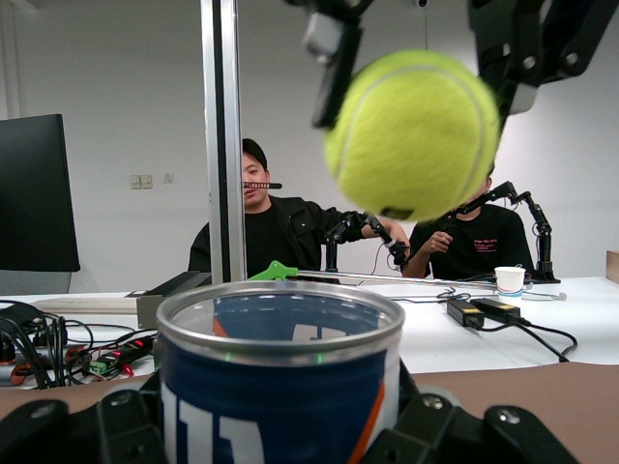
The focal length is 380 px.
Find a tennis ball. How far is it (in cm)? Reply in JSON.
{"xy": [411, 144], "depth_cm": 21.4}
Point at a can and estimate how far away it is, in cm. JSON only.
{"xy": [280, 371], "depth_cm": 8.8}
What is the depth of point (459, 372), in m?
0.537
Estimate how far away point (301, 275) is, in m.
1.024
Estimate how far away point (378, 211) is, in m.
0.241
